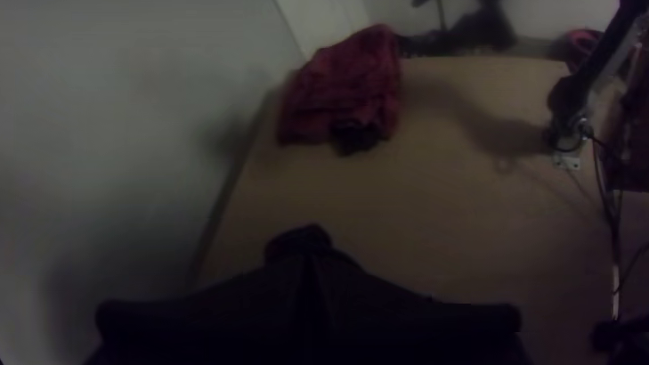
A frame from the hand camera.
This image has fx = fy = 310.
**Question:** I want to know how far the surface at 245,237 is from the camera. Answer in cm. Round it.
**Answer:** 59 centimetres

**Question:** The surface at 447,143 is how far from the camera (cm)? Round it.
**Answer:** 54 centimetres

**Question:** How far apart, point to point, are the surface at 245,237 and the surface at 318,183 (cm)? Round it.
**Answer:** 18 centimetres

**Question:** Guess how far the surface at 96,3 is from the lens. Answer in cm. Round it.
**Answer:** 39 centimetres

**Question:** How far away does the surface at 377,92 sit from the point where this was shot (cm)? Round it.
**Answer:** 58 centimetres

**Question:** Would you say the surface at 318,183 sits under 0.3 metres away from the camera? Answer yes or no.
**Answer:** no

